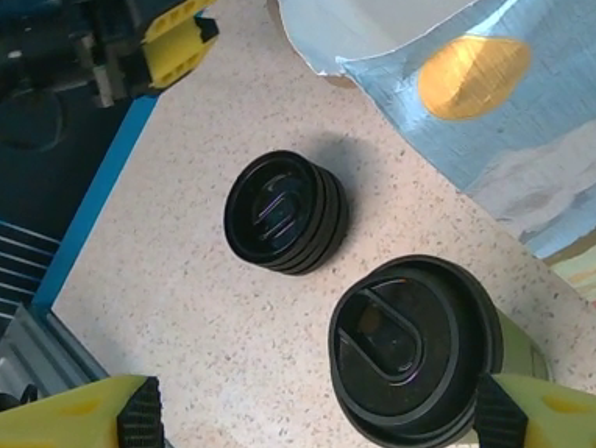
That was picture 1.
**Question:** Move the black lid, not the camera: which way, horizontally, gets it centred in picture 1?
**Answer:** left

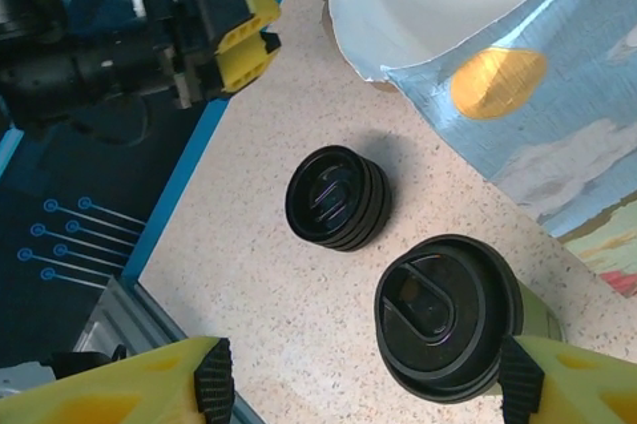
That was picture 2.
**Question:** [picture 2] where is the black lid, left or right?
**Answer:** right

